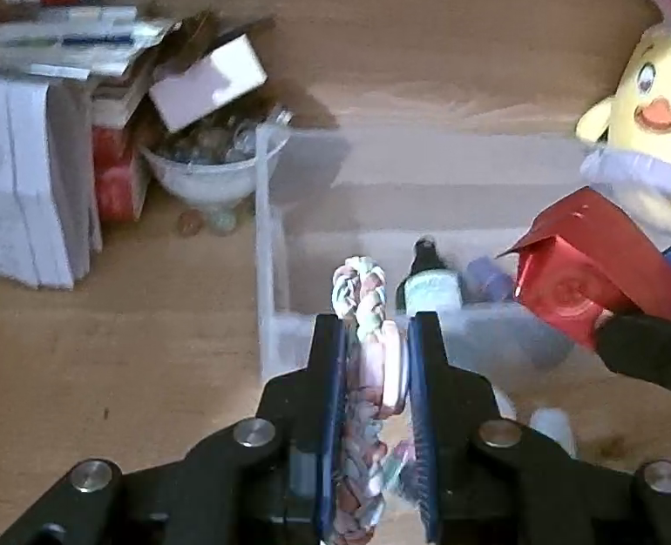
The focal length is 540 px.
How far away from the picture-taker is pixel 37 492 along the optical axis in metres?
0.208

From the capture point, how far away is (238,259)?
345mm

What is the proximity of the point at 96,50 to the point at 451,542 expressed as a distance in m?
0.283

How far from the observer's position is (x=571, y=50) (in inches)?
16.27

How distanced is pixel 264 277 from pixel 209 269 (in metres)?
0.126

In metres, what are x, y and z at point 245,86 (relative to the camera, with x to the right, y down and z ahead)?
(-0.060, -0.118, 0.327)

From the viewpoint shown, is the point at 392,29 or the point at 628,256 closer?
the point at 628,256

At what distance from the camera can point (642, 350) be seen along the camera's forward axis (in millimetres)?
126

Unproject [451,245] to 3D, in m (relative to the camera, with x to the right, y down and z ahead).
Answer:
(0.082, -0.018, 0.371)

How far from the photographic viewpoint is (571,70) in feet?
1.400

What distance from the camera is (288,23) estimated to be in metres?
0.372

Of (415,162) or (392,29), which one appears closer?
(415,162)

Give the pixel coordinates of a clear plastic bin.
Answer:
(275,260)

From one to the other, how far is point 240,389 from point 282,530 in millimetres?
201

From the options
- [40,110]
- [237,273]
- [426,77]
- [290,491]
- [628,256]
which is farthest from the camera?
[426,77]

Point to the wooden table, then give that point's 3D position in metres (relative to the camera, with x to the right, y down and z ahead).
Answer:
(75,380), at (-0.138, 0.061, 0.259)

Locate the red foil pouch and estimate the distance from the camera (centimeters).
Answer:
(580, 267), 13.7 centimeters

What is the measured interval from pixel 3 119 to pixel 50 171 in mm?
38

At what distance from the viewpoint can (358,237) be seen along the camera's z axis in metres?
0.370

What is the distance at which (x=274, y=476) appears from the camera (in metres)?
0.081

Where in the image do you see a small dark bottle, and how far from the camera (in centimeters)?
(429, 282), 27.6 centimeters
